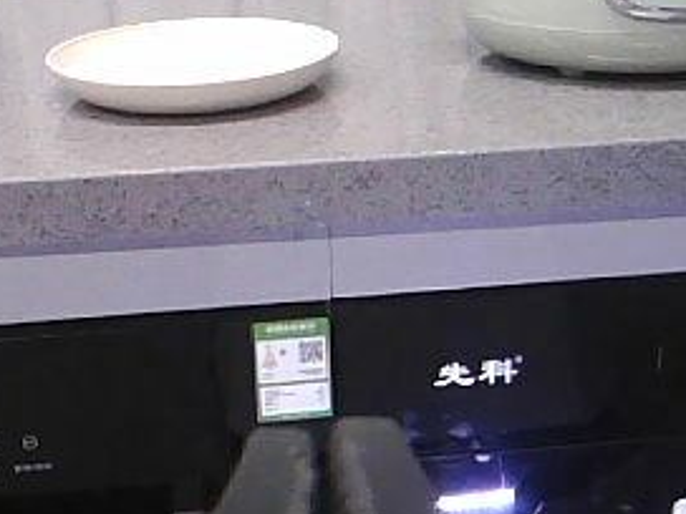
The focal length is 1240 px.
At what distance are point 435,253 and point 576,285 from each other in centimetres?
8.5

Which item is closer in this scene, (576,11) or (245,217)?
(245,217)

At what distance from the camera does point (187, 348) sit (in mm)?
707

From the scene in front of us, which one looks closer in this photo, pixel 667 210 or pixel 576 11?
pixel 667 210

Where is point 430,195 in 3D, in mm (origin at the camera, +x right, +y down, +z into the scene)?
(47, -33, 677)

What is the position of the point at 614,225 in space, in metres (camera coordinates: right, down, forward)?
(0.151, -0.018, 0.702)

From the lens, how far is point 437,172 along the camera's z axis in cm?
67.1

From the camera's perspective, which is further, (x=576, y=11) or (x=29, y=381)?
(x=576, y=11)

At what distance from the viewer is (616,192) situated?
68.6 centimetres

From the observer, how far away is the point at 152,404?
2.344 feet

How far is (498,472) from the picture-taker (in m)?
0.749

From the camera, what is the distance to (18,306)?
0.688 m

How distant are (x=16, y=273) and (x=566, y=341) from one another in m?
0.312

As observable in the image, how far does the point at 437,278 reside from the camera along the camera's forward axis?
70.5 centimetres

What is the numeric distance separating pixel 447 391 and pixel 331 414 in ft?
0.226

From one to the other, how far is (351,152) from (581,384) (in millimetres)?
196

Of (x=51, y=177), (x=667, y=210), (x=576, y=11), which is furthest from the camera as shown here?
(x=576, y=11)

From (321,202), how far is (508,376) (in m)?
0.157

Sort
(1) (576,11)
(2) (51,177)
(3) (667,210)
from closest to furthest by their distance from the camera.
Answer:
(2) (51,177) → (3) (667,210) → (1) (576,11)

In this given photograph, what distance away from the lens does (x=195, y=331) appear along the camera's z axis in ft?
2.308

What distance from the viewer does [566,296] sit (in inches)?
28.18

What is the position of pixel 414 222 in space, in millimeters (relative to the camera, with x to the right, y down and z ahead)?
(40, -19, 689)

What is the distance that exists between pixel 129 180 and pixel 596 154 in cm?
25.0
